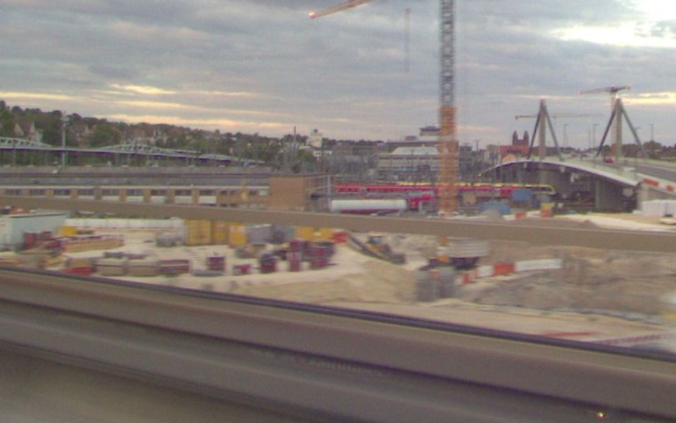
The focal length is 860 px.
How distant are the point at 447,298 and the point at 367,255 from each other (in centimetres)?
1747

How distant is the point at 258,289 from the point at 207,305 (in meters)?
3.76

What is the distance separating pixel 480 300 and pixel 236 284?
17.4m

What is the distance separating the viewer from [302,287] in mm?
63757

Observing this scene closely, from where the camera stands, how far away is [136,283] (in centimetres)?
6453

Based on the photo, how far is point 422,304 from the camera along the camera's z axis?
62.2 m

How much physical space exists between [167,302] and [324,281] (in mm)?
11042

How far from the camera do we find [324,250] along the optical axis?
69.0m

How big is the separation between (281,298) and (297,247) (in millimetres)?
5913

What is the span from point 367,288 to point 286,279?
6.07 m

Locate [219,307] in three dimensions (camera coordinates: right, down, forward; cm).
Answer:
(-770, 610, 6040)

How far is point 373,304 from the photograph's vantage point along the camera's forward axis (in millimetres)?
61298

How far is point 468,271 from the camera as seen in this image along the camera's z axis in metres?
79.8

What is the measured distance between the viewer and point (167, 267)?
68176mm

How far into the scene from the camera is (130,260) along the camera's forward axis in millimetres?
67154

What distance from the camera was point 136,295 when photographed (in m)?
63.6

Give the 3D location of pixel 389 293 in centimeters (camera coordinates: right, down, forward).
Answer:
(400, 588, 6527)

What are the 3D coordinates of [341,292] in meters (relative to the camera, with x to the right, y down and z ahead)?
(0.41, 5.65, 64.49)
